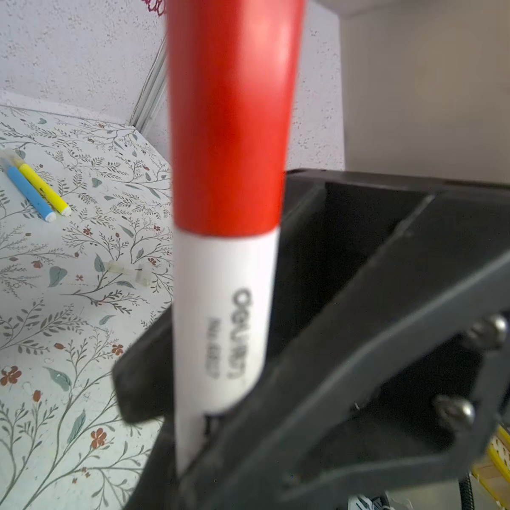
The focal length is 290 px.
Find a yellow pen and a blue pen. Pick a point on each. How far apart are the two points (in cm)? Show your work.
Yellow pen: pixel (26, 171), depth ≈ 42.2 cm
Blue pen: pixel (1, 160), depth ≈ 42.5 cm
Difference in the image plane ≈ 4.3 cm
Depth difference = 42.5 − 42.2 = 0.3 cm
Straight-line distance = √(difference in the image plane² + depth difference²) = √(4.3² + 0.3²) = 4.3 cm
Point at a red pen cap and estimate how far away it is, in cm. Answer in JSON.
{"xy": [233, 41], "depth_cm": 3.6}
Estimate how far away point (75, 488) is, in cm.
23.5
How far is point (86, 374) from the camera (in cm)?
29.9
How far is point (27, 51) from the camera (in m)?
0.528
